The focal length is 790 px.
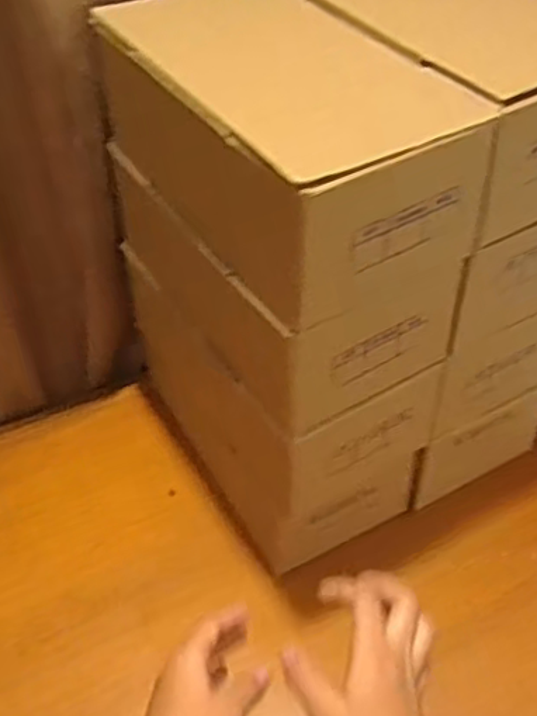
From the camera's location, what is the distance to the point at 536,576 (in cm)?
67.6

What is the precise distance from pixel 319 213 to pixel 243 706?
292mm

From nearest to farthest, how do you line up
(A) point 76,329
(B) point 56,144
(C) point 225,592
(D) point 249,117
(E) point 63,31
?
(D) point 249,117, (E) point 63,31, (B) point 56,144, (C) point 225,592, (A) point 76,329

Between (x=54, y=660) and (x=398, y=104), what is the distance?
19.50 inches

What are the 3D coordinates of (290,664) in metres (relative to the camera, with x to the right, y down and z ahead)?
(0.014, 0.192, 0.495)

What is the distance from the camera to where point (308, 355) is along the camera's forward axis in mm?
494

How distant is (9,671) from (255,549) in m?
0.230

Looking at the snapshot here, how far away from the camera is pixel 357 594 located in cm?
50.3

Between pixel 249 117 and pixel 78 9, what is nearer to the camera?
pixel 249 117

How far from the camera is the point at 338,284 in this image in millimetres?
458

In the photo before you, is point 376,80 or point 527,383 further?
point 527,383

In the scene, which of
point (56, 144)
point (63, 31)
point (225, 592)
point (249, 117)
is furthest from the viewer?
point (225, 592)

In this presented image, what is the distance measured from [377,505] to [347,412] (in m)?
0.188

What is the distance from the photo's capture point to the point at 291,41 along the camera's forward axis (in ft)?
1.756

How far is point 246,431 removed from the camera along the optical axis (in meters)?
0.617

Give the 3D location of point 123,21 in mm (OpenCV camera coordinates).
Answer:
(-102, -234, 555)

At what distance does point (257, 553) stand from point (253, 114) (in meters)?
0.394

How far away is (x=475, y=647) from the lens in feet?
2.086

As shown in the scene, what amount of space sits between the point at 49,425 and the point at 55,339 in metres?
0.091

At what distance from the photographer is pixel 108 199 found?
0.665m

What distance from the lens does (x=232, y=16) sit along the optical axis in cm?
56.1

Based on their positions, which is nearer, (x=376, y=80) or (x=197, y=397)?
(x=376, y=80)

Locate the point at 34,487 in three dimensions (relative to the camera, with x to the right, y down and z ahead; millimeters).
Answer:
(-222, 123, 742)
